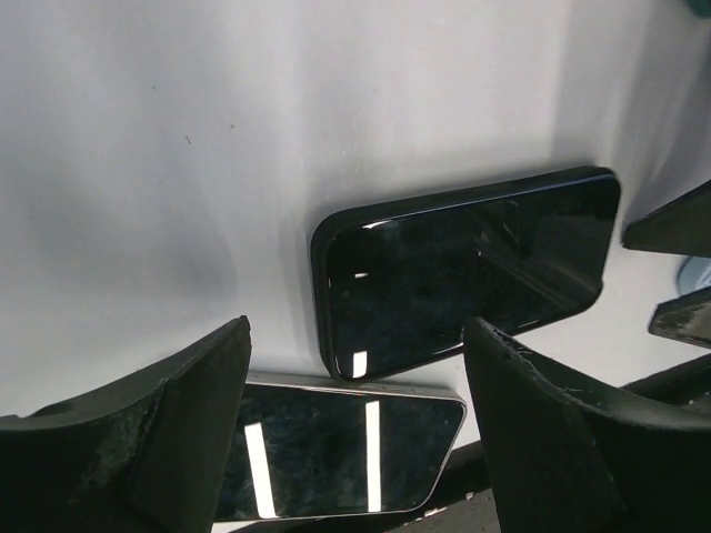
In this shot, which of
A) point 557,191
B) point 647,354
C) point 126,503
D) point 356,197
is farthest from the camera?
point 647,354

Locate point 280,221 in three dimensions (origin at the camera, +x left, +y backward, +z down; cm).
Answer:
(2.7, -15.5, -1.5)

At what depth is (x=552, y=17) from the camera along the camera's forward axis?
0.557 ft

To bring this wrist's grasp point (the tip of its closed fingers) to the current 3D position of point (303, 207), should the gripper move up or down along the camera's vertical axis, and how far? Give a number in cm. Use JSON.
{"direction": "up", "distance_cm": 3.8}

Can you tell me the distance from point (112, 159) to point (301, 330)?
8.9 cm

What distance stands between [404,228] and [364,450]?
0.353 feet

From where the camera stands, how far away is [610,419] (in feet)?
0.204

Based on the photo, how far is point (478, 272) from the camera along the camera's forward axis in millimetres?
185

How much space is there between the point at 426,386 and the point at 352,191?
108 millimetres

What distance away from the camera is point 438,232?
16.9 cm

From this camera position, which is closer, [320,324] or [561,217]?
[320,324]

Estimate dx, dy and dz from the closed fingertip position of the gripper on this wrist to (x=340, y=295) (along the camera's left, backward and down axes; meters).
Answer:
(0.004, -0.013, -0.006)

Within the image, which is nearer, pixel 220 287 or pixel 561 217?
pixel 220 287

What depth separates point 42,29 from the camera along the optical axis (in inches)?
4.41

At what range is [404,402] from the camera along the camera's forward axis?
0.200 m

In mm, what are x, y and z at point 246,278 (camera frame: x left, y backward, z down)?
(40, -158, 5)

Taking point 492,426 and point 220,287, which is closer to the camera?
point 492,426

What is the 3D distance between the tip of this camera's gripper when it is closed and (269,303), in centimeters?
3.5

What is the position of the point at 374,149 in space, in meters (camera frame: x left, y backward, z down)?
(-0.006, -0.160, -0.042)

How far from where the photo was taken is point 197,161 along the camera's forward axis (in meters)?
0.138

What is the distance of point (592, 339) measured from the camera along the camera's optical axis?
0.258 m

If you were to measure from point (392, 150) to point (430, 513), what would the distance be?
211mm

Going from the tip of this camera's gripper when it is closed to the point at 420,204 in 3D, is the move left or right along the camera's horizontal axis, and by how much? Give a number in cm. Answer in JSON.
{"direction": "right", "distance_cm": 2.6}

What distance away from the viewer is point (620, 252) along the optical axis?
239 millimetres

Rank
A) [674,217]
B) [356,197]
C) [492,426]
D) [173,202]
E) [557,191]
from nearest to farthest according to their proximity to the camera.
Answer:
[492,426] → [173,202] → [356,197] → [557,191] → [674,217]

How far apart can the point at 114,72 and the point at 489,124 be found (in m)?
0.132

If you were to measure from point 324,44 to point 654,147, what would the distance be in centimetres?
18.0
